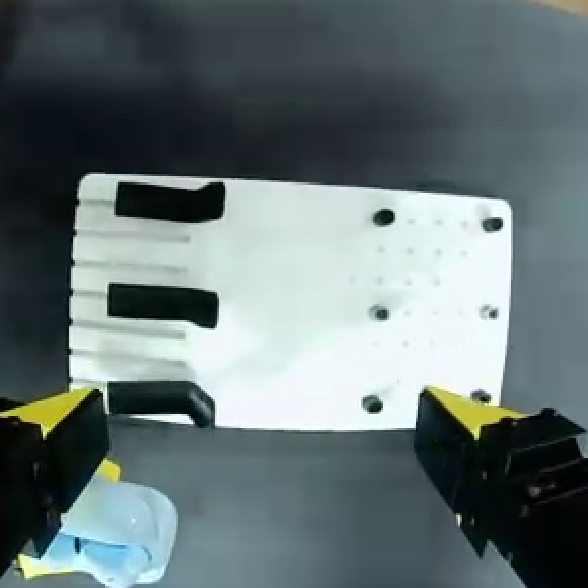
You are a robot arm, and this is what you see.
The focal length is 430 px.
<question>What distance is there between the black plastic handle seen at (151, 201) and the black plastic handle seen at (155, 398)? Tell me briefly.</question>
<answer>~11.7cm</answer>
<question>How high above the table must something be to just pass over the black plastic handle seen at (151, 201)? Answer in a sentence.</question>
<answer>Its top is 4.1cm up.</answer>
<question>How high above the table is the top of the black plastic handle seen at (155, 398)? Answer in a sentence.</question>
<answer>Its top is 3.8cm up.</answer>
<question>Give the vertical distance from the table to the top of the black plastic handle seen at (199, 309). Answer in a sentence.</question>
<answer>It reaches 4.2cm.</answer>
